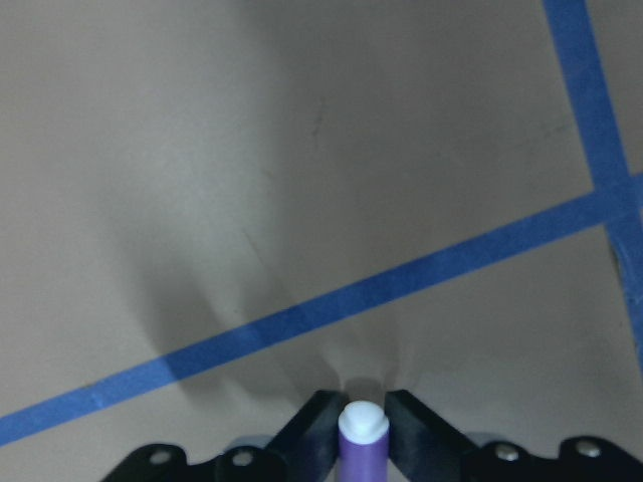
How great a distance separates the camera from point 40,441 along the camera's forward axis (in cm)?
15.8

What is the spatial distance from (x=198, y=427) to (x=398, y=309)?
0.255 ft

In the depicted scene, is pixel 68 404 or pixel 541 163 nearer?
pixel 541 163

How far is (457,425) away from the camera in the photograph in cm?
15.4

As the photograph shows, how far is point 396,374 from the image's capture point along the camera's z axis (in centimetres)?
14.8

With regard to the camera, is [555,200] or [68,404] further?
[68,404]

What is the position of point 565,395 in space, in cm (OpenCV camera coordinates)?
(7.8, 4.9, 15.0)

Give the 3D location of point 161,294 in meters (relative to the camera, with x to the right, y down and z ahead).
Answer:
(-0.049, 0.016, 0.141)

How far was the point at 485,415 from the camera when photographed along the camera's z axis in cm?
15.3

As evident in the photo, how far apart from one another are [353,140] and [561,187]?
6.0 centimetres

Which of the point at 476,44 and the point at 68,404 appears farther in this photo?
the point at 68,404

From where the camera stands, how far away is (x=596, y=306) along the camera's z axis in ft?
0.463

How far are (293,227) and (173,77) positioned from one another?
5.1 centimetres

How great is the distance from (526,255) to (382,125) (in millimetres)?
57

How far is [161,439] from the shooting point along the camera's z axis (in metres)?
0.157

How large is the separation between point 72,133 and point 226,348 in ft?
0.251

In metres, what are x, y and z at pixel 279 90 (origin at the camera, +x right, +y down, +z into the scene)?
(-0.012, -0.040, 0.124)

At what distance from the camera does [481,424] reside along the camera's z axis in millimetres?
154

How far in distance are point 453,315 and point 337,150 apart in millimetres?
61

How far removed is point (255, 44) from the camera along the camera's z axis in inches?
4.73

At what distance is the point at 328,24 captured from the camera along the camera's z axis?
11.9cm
